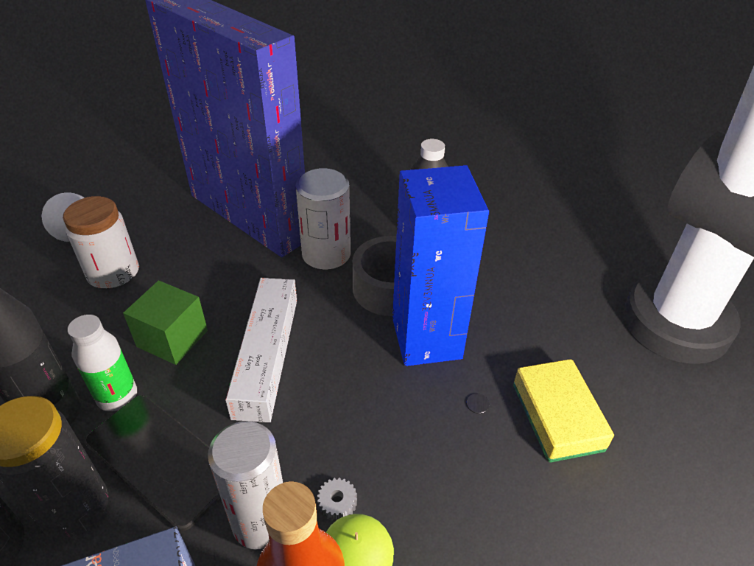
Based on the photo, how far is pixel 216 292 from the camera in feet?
2.614

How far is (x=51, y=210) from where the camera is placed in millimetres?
816

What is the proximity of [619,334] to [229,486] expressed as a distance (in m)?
0.504

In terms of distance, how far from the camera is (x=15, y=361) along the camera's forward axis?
0.567m

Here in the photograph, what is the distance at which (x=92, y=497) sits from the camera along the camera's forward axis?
21.94 inches

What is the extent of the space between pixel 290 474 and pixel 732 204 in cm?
50.4

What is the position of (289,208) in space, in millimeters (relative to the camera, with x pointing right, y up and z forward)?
(-113, 97, 807)

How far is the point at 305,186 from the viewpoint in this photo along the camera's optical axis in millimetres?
757

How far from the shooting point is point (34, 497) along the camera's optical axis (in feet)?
1.670

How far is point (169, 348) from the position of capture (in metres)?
0.693

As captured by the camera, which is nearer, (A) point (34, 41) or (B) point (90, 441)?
(B) point (90, 441)

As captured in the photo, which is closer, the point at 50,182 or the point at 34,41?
the point at 50,182

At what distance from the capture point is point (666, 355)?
725mm

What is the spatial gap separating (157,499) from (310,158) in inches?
23.77

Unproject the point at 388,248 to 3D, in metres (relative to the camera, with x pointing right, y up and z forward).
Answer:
(0.015, 0.045, 0.809)

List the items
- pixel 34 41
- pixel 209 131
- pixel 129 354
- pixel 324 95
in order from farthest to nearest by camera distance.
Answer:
pixel 34 41 → pixel 324 95 → pixel 209 131 → pixel 129 354

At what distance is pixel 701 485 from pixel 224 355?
52.5 centimetres
